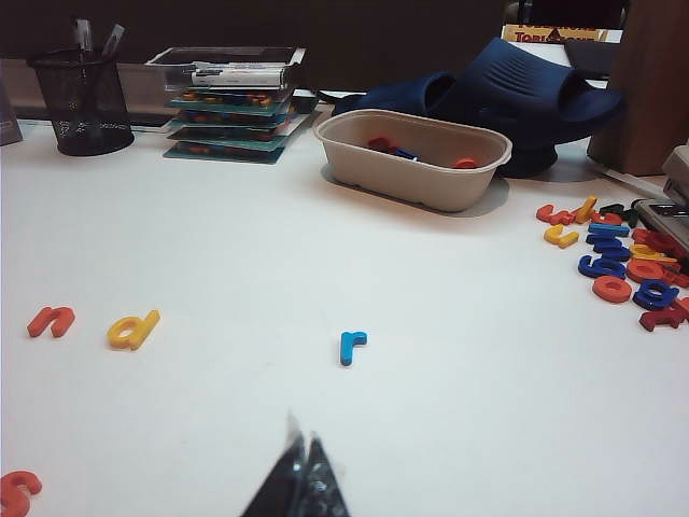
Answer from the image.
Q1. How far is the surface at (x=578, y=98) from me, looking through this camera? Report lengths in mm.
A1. 480

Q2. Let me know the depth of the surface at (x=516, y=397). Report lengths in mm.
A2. 274

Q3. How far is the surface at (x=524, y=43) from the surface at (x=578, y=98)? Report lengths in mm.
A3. 727

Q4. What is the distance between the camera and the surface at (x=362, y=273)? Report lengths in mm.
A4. 372

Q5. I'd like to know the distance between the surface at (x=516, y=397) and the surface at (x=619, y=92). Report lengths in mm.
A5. 371

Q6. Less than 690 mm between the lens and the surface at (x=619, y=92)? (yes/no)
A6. yes

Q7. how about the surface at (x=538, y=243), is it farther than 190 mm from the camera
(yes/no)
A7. yes

